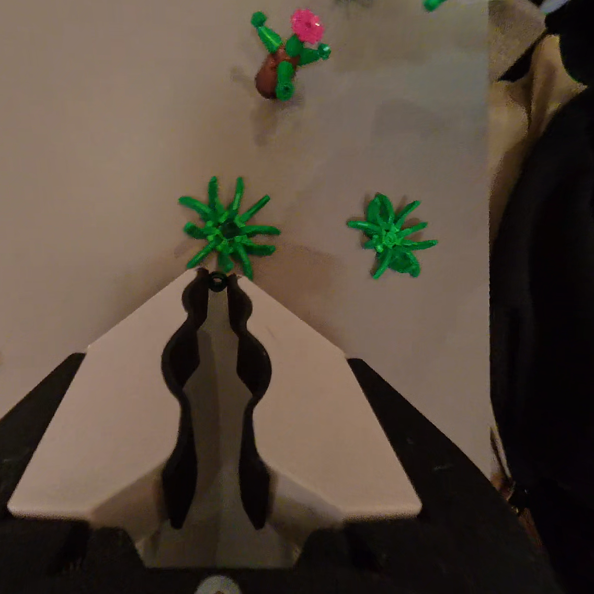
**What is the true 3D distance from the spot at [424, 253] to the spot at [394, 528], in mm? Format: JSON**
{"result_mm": 192}

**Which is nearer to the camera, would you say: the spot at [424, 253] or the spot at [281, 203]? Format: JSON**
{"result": "spot at [281, 203]"}

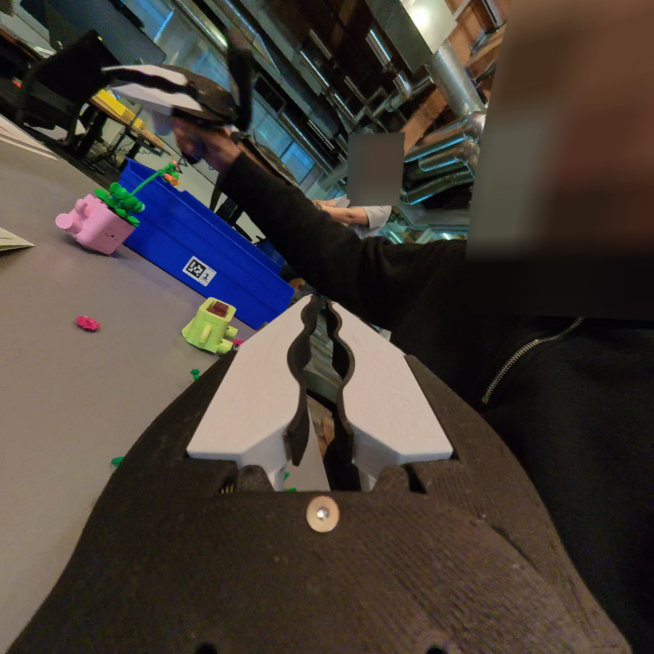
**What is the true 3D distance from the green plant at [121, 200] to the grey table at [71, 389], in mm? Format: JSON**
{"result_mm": 237}

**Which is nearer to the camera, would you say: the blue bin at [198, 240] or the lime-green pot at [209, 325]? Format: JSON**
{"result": "lime-green pot"}

